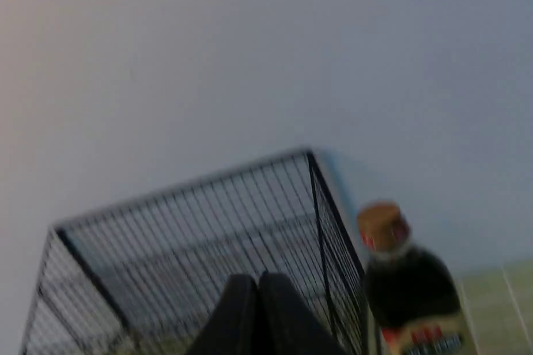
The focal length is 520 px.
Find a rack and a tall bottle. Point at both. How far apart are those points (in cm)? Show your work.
Rack: pixel (207, 231), depth ≈ 66.4 cm
Tall bottle: pixel (408, 294), depth ≈ 39.0 cm
Offset in the image plane ≈ 16.8 cm
Depth offset = 66.4 − 39.0 = 27.4 cm
Total distance = √(offset in the image plane² + depth offset²) = √(16.8² + 27.4²) = 32.1 cm
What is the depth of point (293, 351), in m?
0.08
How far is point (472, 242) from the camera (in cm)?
61.8
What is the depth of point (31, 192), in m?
0.67
